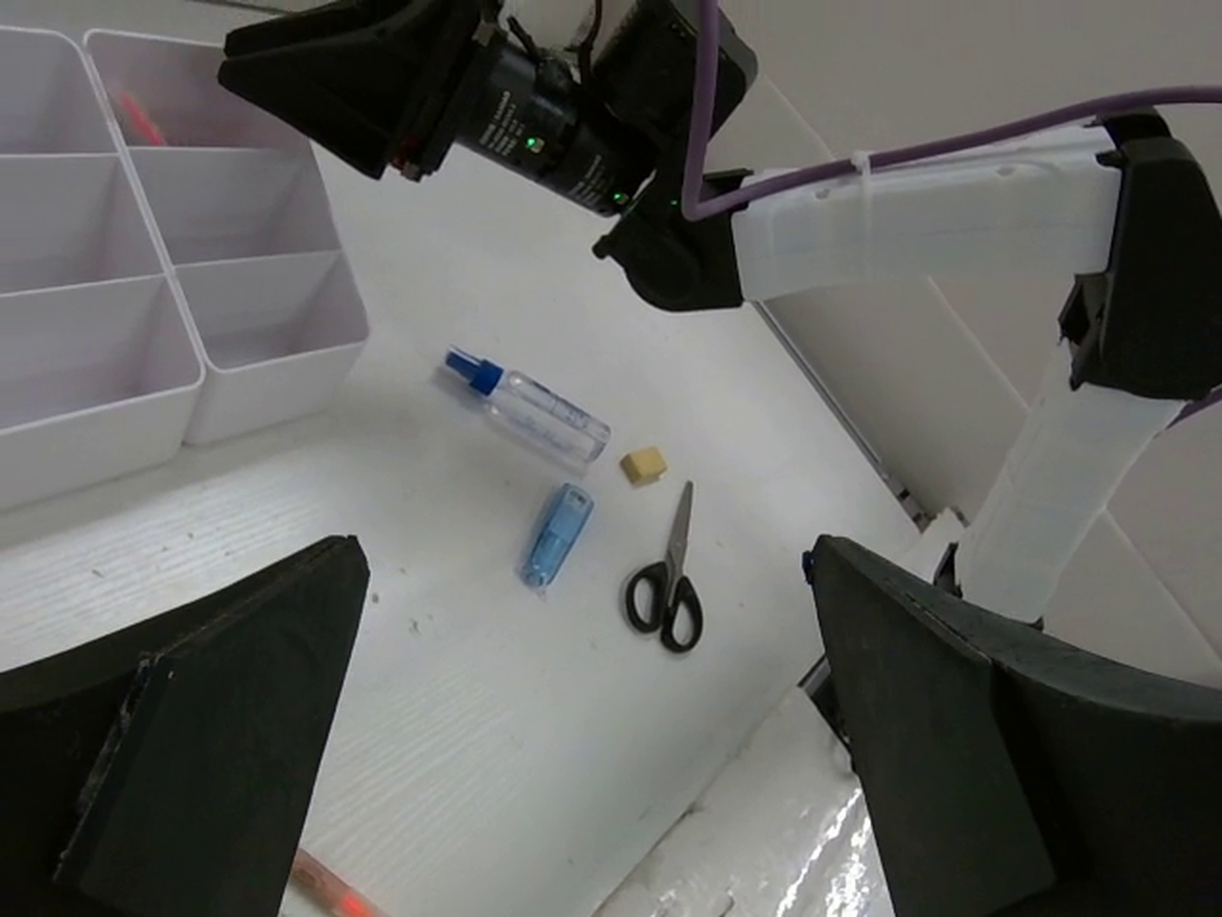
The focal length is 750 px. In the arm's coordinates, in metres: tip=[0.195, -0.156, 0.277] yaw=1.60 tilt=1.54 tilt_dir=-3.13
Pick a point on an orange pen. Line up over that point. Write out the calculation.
Orange pen: at (316, 879)
Going straight down, the gripper lands at: (268, 817)
Offset right in the picture: about 0.025 m
Offset up in the picture: about -0.023 m
Picture right, in the arm's axes = (cos(yaw), sin(yaw)) = (cos(1.60), sin(1.60)) = (-0.029, 1.000)
Picture up, in the arm's axes = (-sin(yaw), cos(yaw)) = (-1.000, -0.029)
Move = offset right * picture right + offset up * picture up = 0.025 * (-0.029, 1.000) + (-0.023) * (-1.000, -0.029) = (0.022, 0.026) m
Target = tip + move = (0.195, -0.156) + (0.022, 0.026) = (0.217, -0.130) m
Length of the move = sqrt(0.022^2 + 0.026^2) = 0.034 m
Lined up before moving (within 0.02 m)? 0.034 >= 0.02, so no
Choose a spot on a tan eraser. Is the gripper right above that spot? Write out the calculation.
Tan eraser: at (642, 467)
Going straight down, the gripper lands at: (268, 817)
Offset right in the picture: about 0.203 m
Offset up in the picture: about 0.275 m
Picture right, in the arm's axes = (cos(yaw), sin(yaw)) = (cos(1.60), sin(1.60)) = (-0.029, 1.000)
Picture up, in the arm's axes = (-sin(yaw), cos(yaw)) = (-1.000, -0.029)
Move = offset right * picture right + offset up * picture up = 0.203 * (-0.029, 1.000) + 0.275 * (-1.000, -0.029) = (-0.281, 0.195) m
Target = tip + move = (0.195, -0.156) + (-0.281, 0.195) = (-0.086, 0.039) m
Length of the move = sqrt((-0.281)^2 + 0.195^2) = 0.342 m
Lined up (within 0.02 m)? 0.342 >= 0.02, so no
